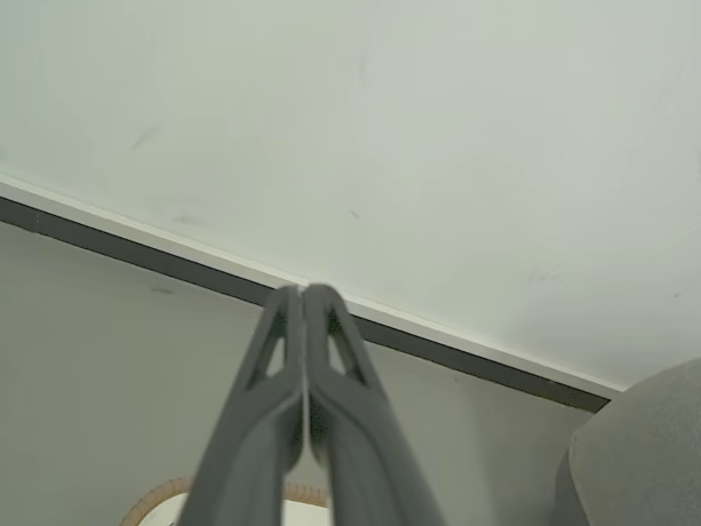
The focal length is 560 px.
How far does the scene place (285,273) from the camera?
2.539 ft

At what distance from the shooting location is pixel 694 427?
57.4cm

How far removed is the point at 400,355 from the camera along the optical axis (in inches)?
34.79

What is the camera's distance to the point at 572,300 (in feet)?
2.749

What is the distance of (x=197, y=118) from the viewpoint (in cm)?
63.7

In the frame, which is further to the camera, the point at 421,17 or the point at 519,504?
the point at 519,504

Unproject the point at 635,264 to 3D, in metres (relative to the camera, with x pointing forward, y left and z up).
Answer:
(0.802, -0.388, -0.002)

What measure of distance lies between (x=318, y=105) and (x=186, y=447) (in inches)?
16.20

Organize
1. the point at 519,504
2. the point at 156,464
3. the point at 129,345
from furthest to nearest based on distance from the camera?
the point at 519,504 → the point at 129,345 → the point at 156,464

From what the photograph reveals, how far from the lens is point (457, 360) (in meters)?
0.901

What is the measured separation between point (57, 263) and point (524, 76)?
2.014 ft

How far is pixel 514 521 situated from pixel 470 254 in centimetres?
35.2

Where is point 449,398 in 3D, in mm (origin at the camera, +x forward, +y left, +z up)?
(861, -149, -204)

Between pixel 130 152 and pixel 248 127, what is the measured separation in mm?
151

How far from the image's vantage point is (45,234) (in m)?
0.719

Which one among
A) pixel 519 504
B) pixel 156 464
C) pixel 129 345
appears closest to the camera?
pixel 156 464

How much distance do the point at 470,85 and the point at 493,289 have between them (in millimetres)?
309

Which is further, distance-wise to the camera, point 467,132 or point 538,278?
point 538,278

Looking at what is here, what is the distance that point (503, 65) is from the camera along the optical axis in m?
0.624

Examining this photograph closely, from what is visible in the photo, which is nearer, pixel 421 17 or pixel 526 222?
pixel 421 17

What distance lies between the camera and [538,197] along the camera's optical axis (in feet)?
2.393

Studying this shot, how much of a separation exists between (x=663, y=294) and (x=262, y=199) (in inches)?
23.12

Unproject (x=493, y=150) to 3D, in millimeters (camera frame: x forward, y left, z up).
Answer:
(686, -170, 135)
